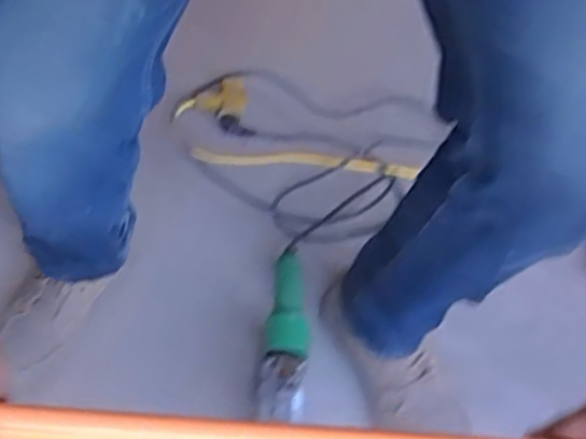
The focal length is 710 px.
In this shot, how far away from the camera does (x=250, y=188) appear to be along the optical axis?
1.13m

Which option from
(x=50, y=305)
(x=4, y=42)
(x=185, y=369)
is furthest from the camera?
(x=185, y=369)

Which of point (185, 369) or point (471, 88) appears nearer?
point (471, 88)

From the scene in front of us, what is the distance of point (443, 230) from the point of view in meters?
0.62

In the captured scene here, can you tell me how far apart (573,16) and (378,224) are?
0.61 meters

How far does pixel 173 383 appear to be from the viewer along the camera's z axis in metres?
1.01

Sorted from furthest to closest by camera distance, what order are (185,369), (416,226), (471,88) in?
1. (185,369)
2. (416,226)
3. (471,88)

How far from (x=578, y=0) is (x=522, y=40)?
0.128 feet

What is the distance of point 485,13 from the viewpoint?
20.95 inches

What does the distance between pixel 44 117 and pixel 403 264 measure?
0.36 metres

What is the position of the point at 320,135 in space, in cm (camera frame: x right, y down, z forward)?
(4.0, -13.8, 119.8)

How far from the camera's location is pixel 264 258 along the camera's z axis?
1107 mm

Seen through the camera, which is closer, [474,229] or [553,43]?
[553,43]

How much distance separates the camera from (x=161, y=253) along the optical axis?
3.496 ft

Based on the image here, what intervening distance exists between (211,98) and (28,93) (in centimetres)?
74.7

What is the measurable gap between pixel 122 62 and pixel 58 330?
45.3 cm

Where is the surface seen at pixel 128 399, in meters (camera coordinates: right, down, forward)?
(-0.235, 0.260, 0.985)

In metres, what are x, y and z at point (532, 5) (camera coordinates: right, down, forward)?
(0.156, -0.142, 0.519)

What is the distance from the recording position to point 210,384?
102.3cm

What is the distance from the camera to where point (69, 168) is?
537mm

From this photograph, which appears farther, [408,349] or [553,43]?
[408,349]

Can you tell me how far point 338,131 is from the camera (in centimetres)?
120.6

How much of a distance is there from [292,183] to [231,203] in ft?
0.34
